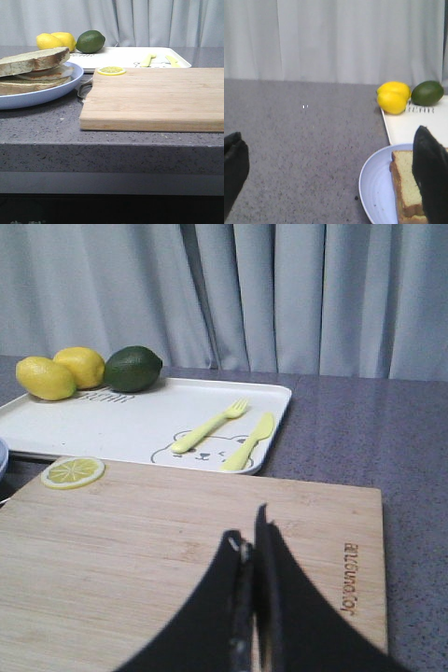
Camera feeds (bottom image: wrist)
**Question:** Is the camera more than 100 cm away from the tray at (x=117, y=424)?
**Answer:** no

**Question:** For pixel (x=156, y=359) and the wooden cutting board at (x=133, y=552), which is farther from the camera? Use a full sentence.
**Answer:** Of pixel (x=156, y=359) and the wooden cutting board at (x=133, y=552), the camera is farther from pixel (x=156, y=359).

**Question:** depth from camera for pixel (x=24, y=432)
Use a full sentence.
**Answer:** The depth of pixel (x=24, y=432) is 58.8 cm.

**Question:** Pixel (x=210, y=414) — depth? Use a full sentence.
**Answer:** Along the camera's viewing axis, pixel (x=210, y=414) is 61.8 cm out.

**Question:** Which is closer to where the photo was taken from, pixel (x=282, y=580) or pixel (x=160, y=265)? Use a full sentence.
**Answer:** Depth-wise, of pixel (x=282, y=580) and pixel (x=160, y=265), the nearer is pixel (x=282, y=580).

